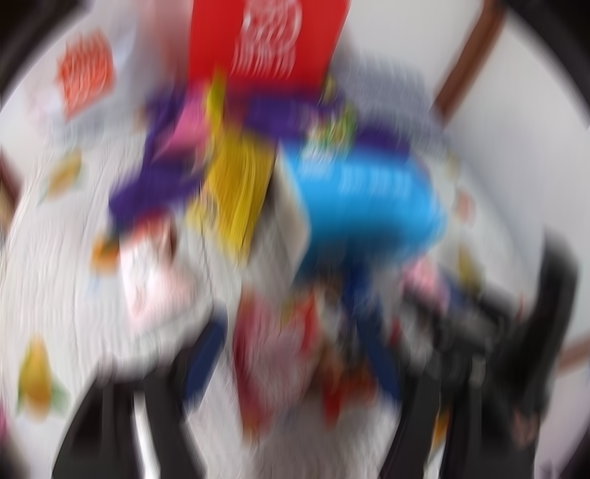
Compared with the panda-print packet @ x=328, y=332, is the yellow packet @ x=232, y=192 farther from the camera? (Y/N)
Y
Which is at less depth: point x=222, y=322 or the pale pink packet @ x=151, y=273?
Point x=222, y=322, I think.
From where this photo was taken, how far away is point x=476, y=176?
18.8 inches, roughly.
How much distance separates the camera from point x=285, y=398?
Its depth is about 3.5 inches.
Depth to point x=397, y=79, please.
Approximately 15.1 inches.
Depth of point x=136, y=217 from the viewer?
Estimated at 6.4 inches.
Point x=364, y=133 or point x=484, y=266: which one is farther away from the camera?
Point x=364, y=133 is deeper.
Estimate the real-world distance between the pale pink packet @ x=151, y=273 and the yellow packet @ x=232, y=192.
3.0 inches or so.
